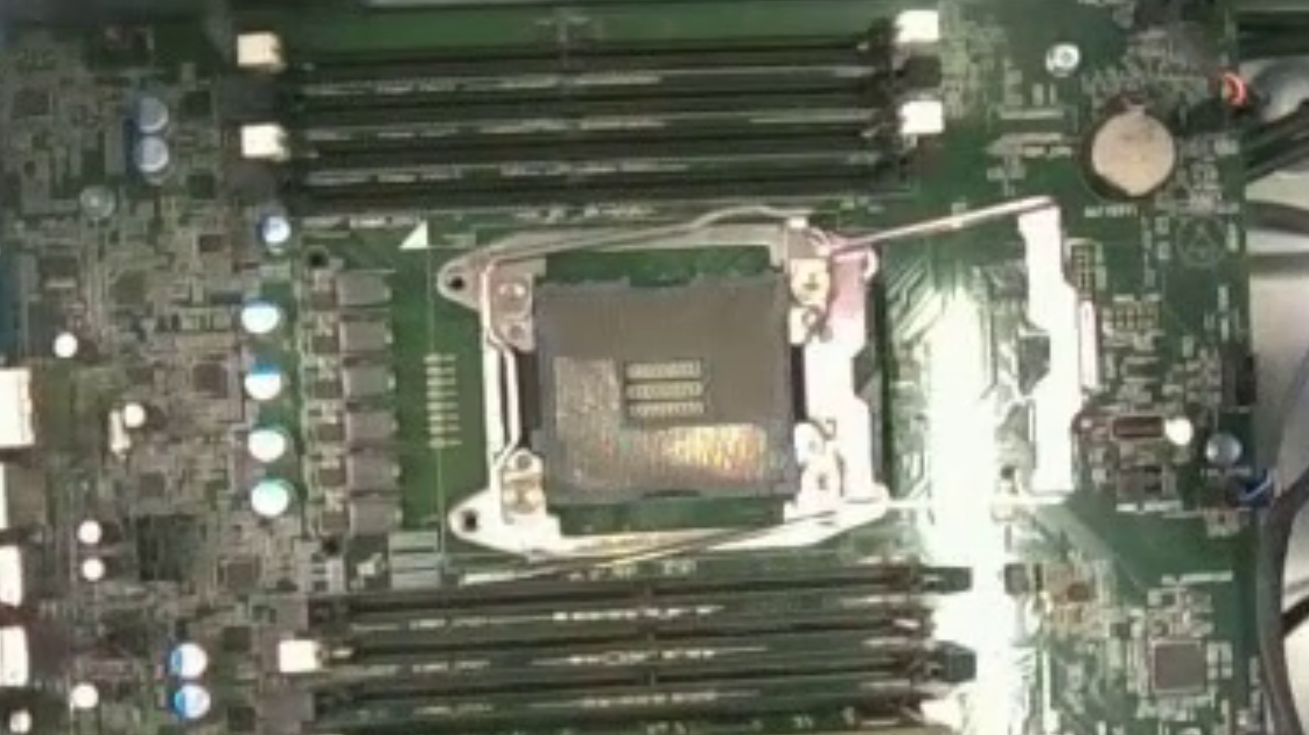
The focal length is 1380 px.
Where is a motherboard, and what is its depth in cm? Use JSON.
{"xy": [631, 456], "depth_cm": 32.1}
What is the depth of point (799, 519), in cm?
32.2
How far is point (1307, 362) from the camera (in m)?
0.340
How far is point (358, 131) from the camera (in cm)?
31.5
